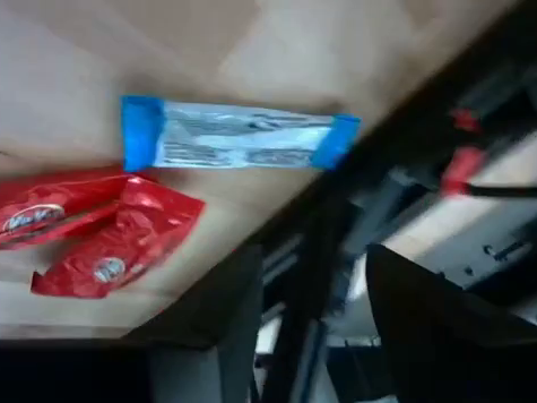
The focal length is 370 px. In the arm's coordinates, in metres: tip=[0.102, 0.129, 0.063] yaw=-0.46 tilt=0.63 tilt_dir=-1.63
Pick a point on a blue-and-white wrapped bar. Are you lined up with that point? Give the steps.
Blue-and-white wrapped bar: at (236, 134)
Spot straight below the gripper: (269, 115)
Gap right in the picture ≈ -0.014 m
Gap up in the picture ≈ -0.006 m
Picture right, in the arm's axes = (cos(yaw), sin(yaw)) = (cos(-0.46), sin(-0.46)) = (0.896, -0.444)
Picture up, in the arm's axes = (-sin(yaw), cos(yaw)) = (0.444, 0.896)
Move = gap right × picture right + gap up × picture up = -0.014 × (0.896, -0.444) + (-0.006) × (0.444, 0.896) = (-0.015, 0.001) m
Target = tip + move = (0.102, 0.129) + (-0.015, 0.001) = (0.087, 0.130) m
Length of the move = √((-0.015)² + 0.001²) = 0.015 m
Lined up (within 0.02 m)? 0.015 < 0.02, so yes
